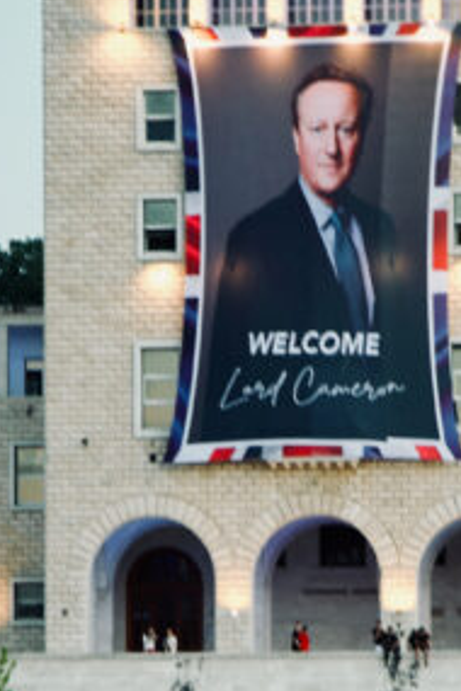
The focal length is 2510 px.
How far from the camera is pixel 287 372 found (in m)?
57.6

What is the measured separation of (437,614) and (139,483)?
944 cm

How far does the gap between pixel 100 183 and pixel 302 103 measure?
5.52m

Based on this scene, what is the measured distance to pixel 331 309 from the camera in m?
57.3

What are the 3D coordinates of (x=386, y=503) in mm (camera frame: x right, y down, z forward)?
(3674, 3704, 58947)

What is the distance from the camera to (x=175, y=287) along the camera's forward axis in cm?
5943

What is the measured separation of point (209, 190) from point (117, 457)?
22.4ft

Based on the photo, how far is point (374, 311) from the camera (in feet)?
189

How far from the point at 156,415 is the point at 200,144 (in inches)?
260

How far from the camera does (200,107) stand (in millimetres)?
58299

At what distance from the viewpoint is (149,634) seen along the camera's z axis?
60.8 metres

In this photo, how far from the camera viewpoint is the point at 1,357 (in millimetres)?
67270

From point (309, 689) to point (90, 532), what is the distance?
6.61 meters

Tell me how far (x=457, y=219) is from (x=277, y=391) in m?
6.18

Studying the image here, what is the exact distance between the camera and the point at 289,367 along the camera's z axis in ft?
189

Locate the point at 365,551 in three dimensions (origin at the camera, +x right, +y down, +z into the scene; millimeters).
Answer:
(3451, 5287, 64370)

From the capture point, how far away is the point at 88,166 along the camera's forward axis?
6006 cm

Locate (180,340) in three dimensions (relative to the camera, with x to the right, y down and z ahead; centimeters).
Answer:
(-117, -11, 5921)
